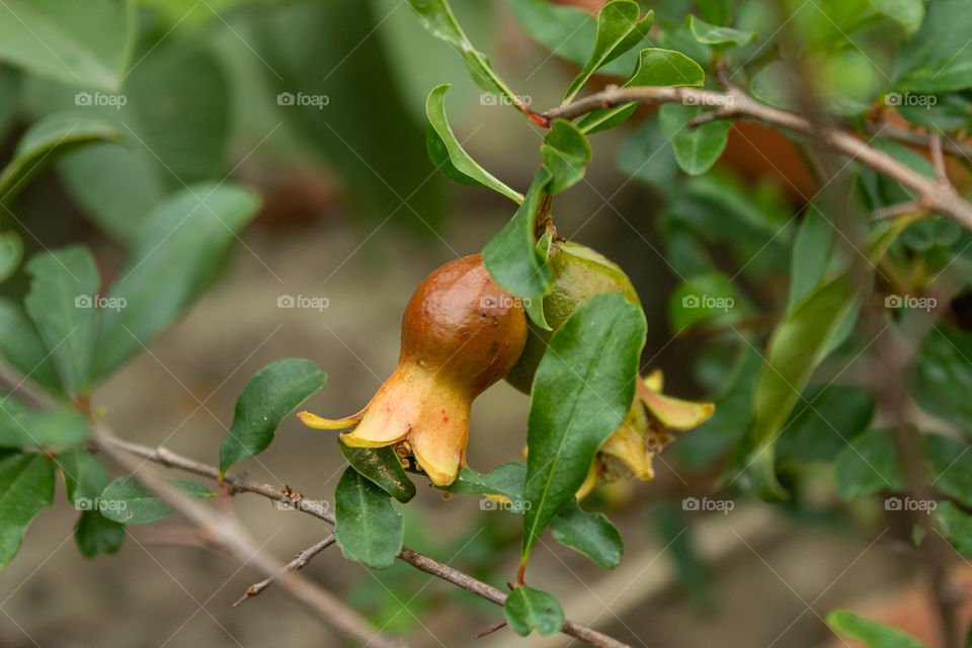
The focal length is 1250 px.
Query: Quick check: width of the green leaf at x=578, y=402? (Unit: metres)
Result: 0.02 m
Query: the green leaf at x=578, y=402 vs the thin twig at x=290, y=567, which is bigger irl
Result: The green leaf
